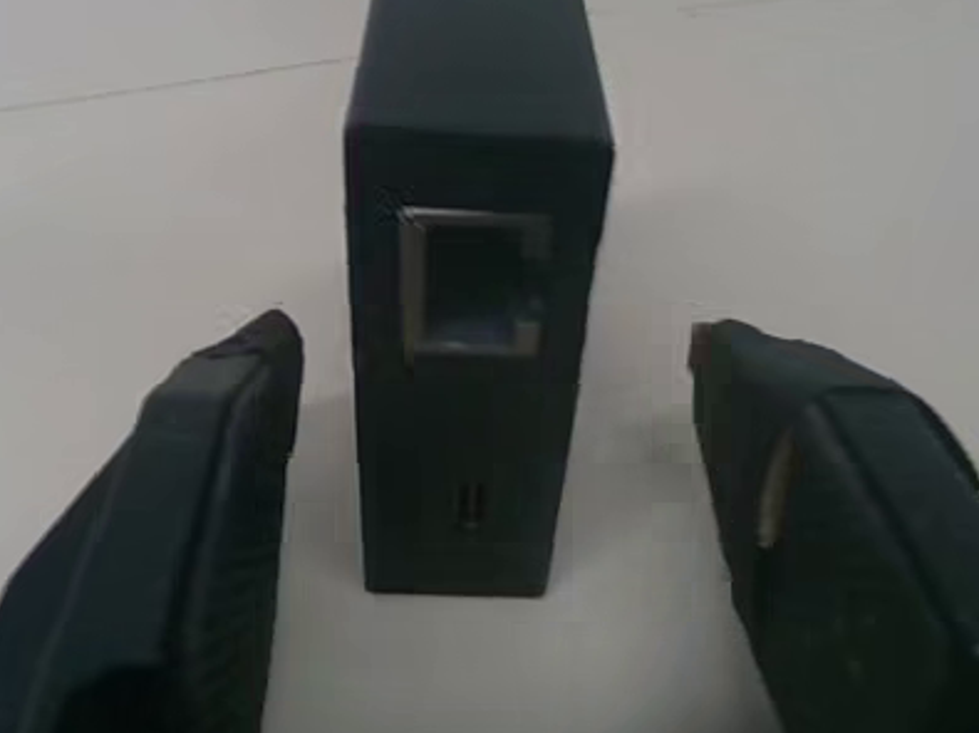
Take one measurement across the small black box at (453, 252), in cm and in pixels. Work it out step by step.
True size ≈ 2.0 cm
Edge pixels: (350, 252), (596, 252)
Size in pixels = 596 − 350 = 246 px
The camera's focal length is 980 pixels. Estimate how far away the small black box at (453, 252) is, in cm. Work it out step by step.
Depth = focal length × true size ÷ size in pixels = 980 × 2.0 ÷ 246 = 8.0 cm
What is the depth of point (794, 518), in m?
0.078
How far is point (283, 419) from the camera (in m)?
0.093
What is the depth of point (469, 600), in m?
0.100
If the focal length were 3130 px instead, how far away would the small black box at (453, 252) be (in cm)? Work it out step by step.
Depth = focal length × true size ÷ size in pixels = 3130 × 2.0 ÷ 246 = 25.4 cm
